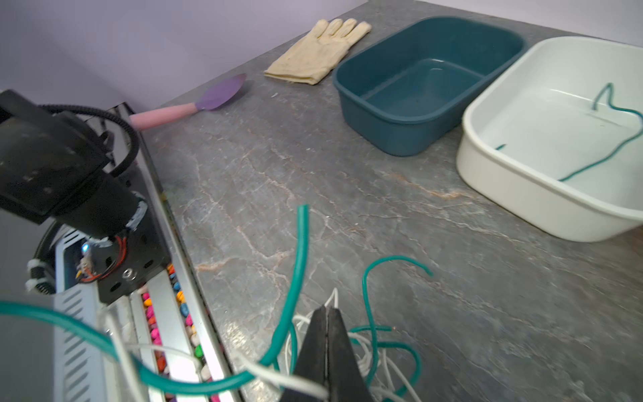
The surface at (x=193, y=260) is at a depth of 25.2 cm.
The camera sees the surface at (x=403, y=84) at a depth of 37.5 cm.
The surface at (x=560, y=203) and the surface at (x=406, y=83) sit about 27.0 cm from each other.
